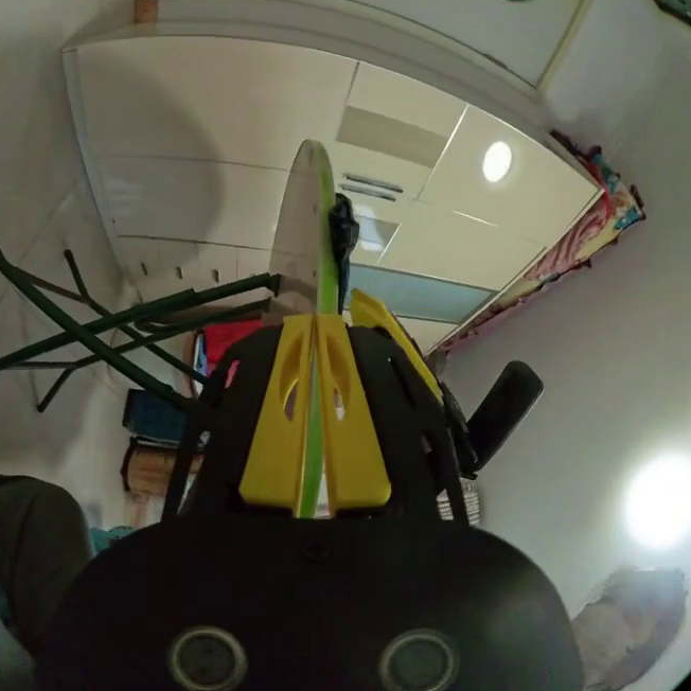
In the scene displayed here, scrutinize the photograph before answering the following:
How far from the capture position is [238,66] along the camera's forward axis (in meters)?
0.56

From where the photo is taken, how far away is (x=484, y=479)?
9.074ft

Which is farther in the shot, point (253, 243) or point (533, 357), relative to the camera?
point (533, 357)

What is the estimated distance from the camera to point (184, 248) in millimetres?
1241

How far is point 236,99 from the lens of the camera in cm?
65.9

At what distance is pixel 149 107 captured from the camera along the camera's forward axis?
1.975 feet

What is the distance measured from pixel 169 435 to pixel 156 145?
165.7 centimetres

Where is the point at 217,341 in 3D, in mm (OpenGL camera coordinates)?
(-690, 14, -1514)

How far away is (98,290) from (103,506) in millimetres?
1242

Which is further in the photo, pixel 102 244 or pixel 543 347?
pixel 543 347

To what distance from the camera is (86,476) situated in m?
1.05

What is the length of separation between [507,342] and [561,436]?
93.7 cm

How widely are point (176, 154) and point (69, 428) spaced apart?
4.119ft

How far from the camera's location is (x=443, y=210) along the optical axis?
3.886ft

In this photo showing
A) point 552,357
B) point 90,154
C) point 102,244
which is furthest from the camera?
point 552,357

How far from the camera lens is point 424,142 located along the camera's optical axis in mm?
873

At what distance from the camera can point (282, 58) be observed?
569mm

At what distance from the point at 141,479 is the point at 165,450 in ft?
0.87

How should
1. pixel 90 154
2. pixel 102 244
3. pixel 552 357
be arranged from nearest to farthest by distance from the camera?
pixel 90 154, pixel 102 244, pixel 552 357

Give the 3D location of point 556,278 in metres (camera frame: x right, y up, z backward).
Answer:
(1.549, 0.446, -1.842)

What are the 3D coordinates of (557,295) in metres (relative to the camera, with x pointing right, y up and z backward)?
(1.604, 0.337, -1.916)

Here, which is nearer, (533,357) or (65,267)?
(65,267)

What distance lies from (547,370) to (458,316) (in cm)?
87.0
